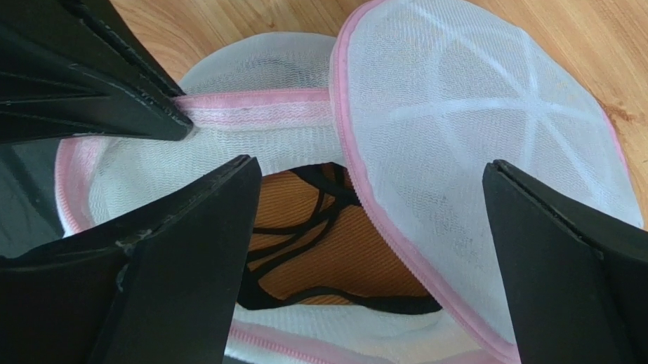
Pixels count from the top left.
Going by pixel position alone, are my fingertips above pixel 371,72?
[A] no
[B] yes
A
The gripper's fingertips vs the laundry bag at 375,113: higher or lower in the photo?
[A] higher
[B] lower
B
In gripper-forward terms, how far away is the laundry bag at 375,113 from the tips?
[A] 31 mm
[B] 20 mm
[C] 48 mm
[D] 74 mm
B
